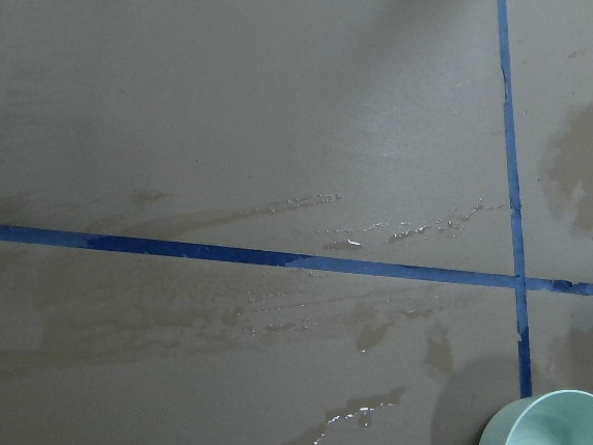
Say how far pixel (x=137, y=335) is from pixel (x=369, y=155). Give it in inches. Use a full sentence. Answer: The actual distance between pixel (x=137, y=335) and pixel (x=369, y=155) is close to 8.4 inches.
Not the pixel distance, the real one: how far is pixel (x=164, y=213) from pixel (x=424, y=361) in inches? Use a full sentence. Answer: The estimated distance from pixel (x=424, y=361) to pixel (x=164, y=213) is 8.4 inches.
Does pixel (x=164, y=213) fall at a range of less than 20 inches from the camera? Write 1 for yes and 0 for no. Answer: 1
